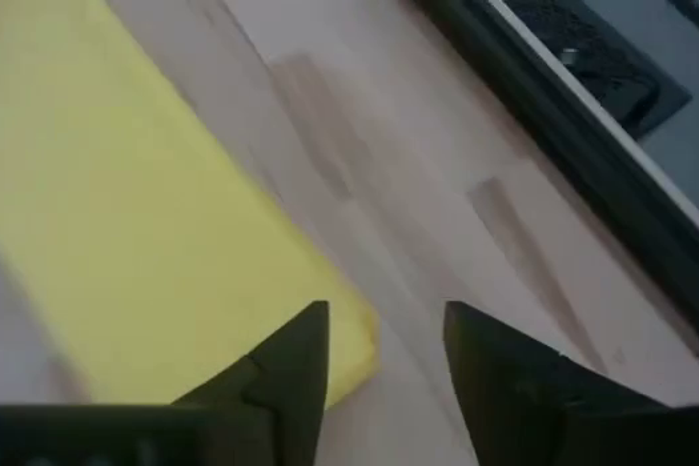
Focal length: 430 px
Input: What distance lies between the yellow towel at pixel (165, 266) and the tips of the gripper, in millimetres?
Output: 126
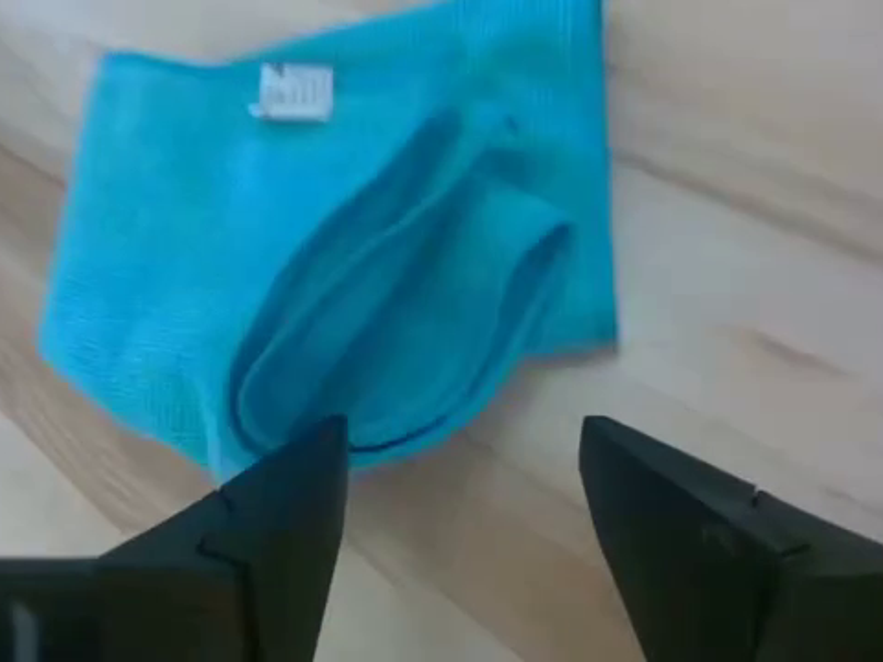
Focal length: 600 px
Input: What distance lies between the towel at pixel (322, 267) and the tips of the gripper, in millimetres?
Output: 53
